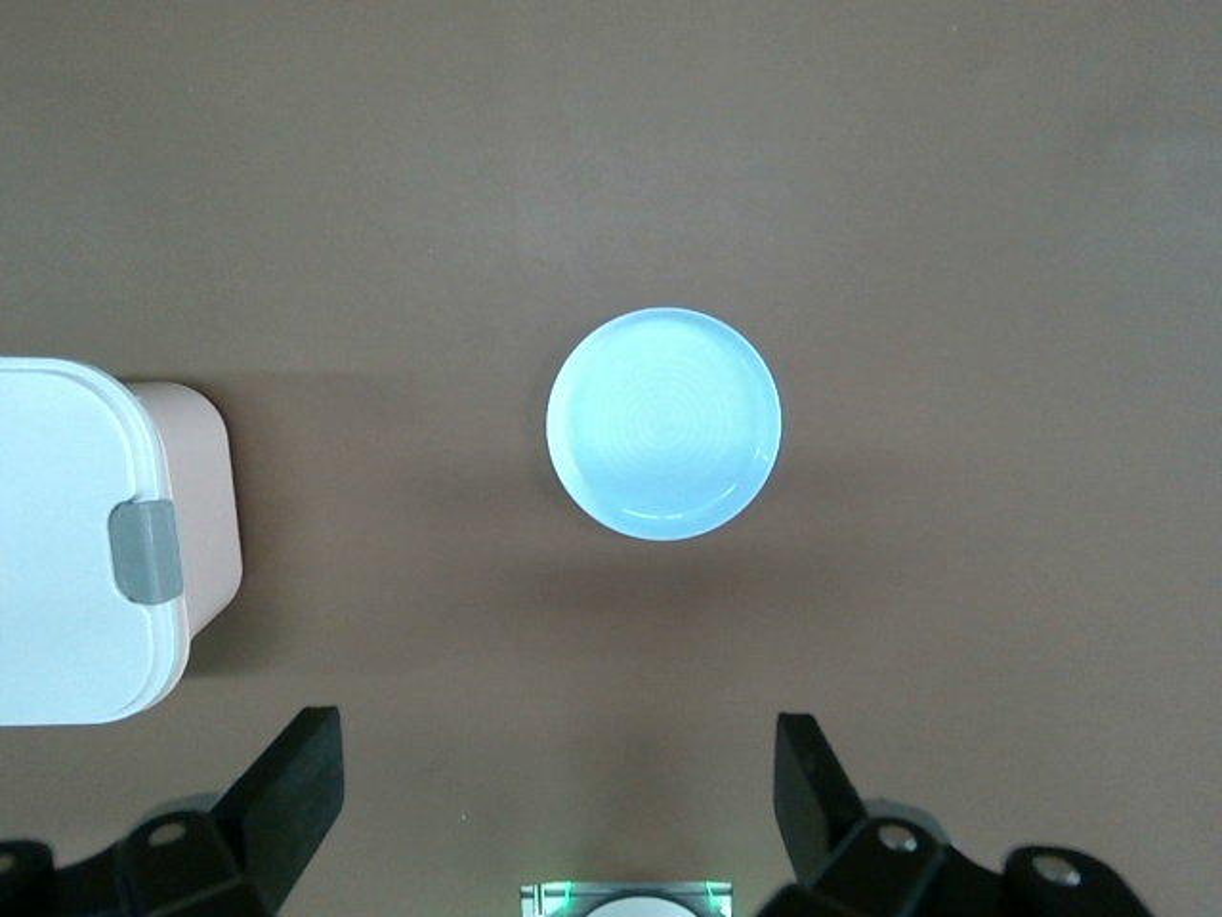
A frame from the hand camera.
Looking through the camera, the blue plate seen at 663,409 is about 59.4 centimetres away.
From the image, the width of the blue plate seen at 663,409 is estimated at 18.4 centimetres.
